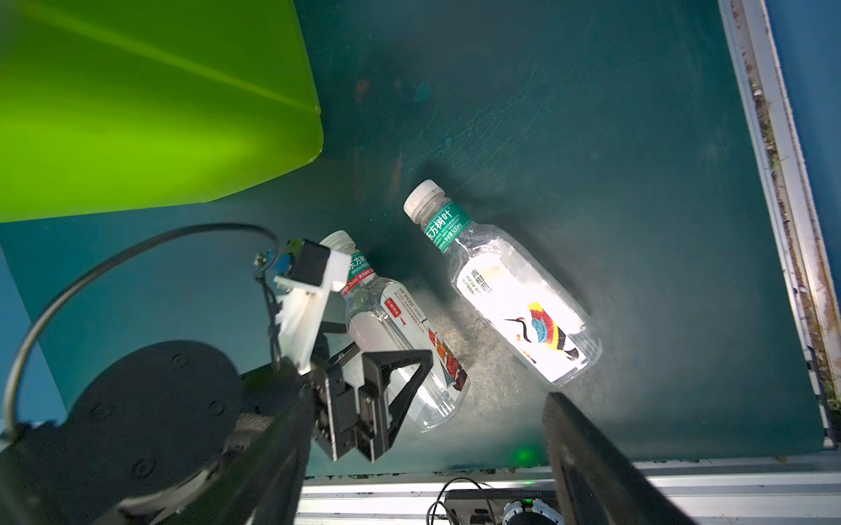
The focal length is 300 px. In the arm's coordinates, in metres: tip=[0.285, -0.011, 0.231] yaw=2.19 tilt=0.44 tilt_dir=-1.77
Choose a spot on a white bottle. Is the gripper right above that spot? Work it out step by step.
White bottle: at (495, 272)
Spot straight below the gripper: (479, 274)
Offset right in the picture ≈ 0.013 m
Offset up in the picture ≈ 0.003 m
Picture right, in the arm's axes = (cos(yaw), sin(yaw)) = (cos(2.19), sin(2.19)) = (-0.580, 0.814)
Picture up, in the arm's axes = (-sin(yaw), cos(yaw)) = (-0.814, -0.580)
Move = offset right × picture right + offset up × picture up = 0.013 × (-0.580, 0.814) + 0.003 × (-0.814, -0.580) = (-0.010, 0.009) m
Goal = tip + move = (0.285, -0.011) + (-0.010, 0.009) = (0.275, -0.002) m
Distance to move = √((-0.010)² + 0.009²) = 0.013 m
Lined up (within 0.02 m)? 0.013 < 0.02, so yes
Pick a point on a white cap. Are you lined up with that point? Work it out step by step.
White cap: at (427, 188)
Spot straight below the gripper: (479, 274)
Offset right in the picture ≈ -0.050 m
Offset up in the picture ≈ 0.069 m
Picture right, in the arm's axes = (cos(yaw), sin(yaw)) = (cos(2.19), sin(2.19)) = (-0.580, 0.814)
Picture up, in the arm's axes = (-sin(yaw), cos(yaw)) = (-0.814, -0.580)
Move = offset right × picture right + offset up × picture up = -0.050 × (-0.580, 0.814) + 0.069 × (-0.814, -0.580) = (-0.027, -0.081) m
Goal = tip + move = (0.285, -0.011) + (-0.027, -0.081) = (0.258, -0.092) m
Distance to move = √((-0.027)² + (-0.081)²) = 0.085 m
Lined up (within 0.02 m)? 0.085 ≥ 0.02, so no
